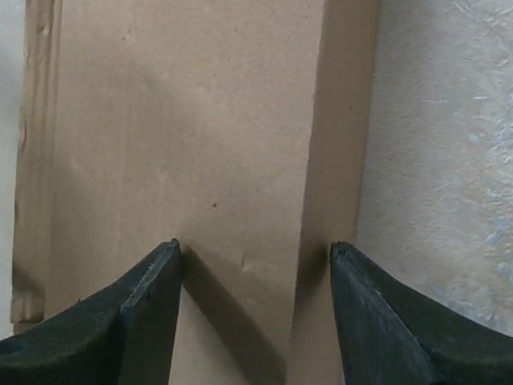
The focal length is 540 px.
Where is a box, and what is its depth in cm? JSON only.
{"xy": [197, 88], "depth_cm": 14.5}
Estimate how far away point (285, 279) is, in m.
0.135
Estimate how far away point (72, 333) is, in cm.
8.0
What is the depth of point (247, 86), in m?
0.139
